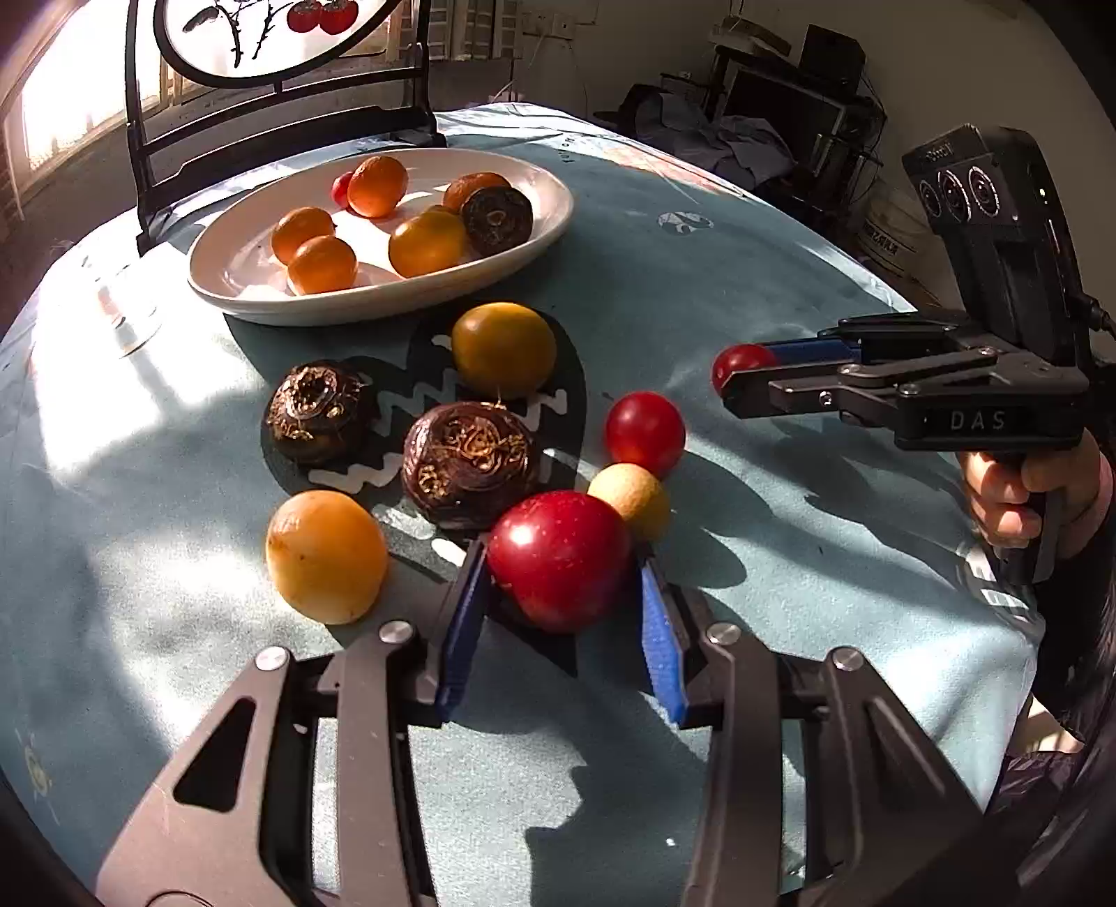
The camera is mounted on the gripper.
Suppose the photo is turned upside down. Does the yellow-green fruit at (503, 346) end up nearer the top than the large red fruit at (558, 558)?
no
Which border of the image, left or right, is farther from the white plate at (231, 280)?
right
